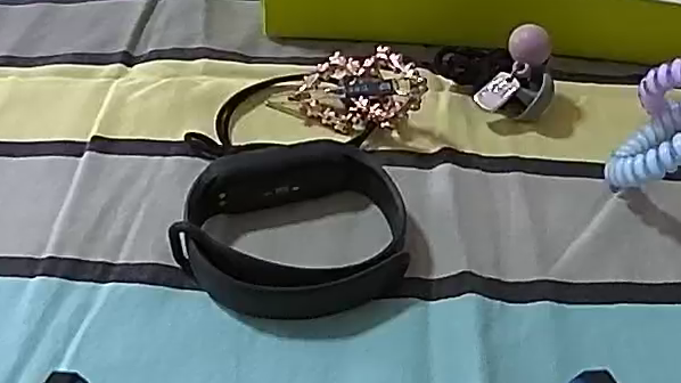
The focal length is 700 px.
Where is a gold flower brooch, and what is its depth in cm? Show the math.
Location: (360, 90)
Opposite edges: (320, 125), (403, 58)
Apparent size = √((403 − 320)² + (125 − 58)²) = 107 px
Actual size ≈ 3.7 cm
Depth = focal length × actual size / apparent size = 700 × 3.7 / 107 = 24.2 cm
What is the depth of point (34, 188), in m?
0.219
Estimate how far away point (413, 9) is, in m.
0.259
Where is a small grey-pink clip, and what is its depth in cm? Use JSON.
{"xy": [524, 75], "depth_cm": 23.4}
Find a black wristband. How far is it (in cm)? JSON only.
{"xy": [289, 229], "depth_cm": 20.7}
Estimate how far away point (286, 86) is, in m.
0.254
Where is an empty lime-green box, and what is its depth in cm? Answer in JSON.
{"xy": [551, 7], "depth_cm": 25.1}
